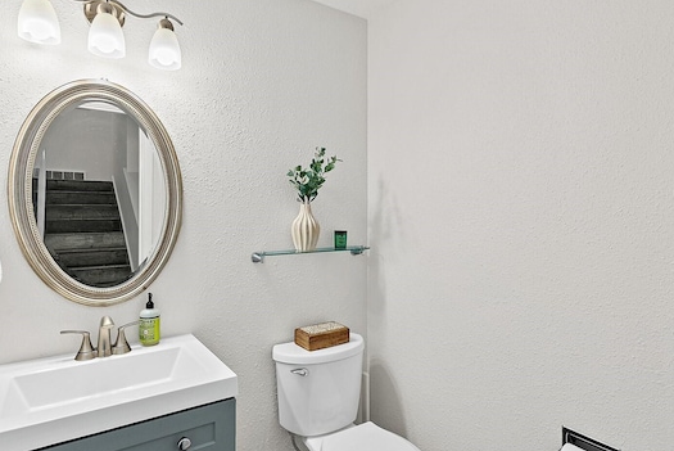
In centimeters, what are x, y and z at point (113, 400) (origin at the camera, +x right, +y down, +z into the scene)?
(-62, 48, 115)

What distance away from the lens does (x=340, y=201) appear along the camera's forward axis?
2179 mm

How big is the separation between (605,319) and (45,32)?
2010 millimetres

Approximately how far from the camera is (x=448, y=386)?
1.88 meters

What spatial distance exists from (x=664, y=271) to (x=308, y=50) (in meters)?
1.65

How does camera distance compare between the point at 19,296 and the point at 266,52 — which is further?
the point at 266,52

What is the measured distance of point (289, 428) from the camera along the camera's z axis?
1859 millimetres

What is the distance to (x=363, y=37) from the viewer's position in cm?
226

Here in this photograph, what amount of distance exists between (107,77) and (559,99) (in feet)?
5.30

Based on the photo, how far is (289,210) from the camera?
2.00m

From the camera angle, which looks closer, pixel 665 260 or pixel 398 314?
pixel 665 260

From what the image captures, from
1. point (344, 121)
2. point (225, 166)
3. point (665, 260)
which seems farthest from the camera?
point (344, 121)

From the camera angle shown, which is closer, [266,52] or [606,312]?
[606,312]

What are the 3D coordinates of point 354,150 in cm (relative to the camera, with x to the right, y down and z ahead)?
(9, -39, 223)

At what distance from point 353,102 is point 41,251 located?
1.55m

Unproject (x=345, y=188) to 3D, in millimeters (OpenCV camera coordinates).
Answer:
(43, -193, 2201)

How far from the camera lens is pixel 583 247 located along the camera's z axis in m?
1.44

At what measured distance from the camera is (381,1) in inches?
82.4

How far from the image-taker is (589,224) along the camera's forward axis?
143 centimetres

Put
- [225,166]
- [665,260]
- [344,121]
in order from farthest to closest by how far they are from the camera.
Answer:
[344,121]
[225,166]
[665,260]

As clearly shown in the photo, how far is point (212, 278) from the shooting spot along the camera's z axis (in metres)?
1.78

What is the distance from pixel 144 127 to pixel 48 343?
2.77ft

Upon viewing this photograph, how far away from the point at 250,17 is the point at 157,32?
479 millimetres
